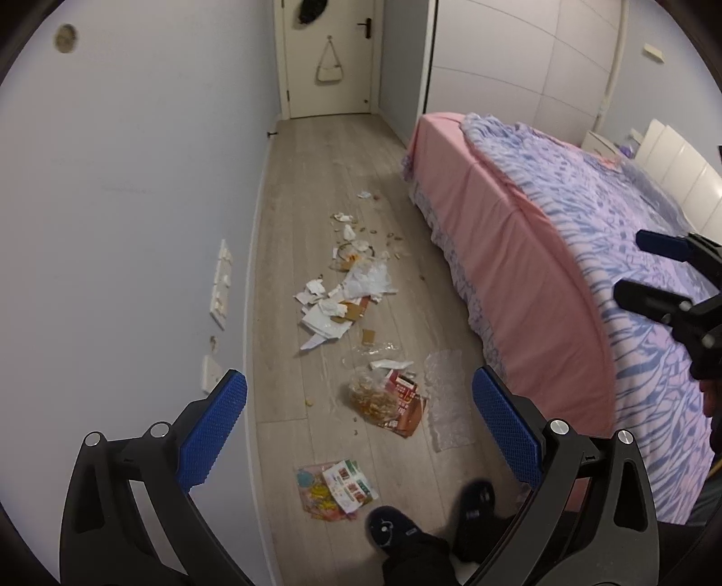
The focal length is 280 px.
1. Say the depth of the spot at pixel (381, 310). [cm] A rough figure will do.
99 cm
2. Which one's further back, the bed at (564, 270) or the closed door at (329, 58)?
the closed door
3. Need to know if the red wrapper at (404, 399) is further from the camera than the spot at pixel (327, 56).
nope
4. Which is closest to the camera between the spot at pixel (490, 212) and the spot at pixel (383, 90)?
the spot at pixel (490, 212)
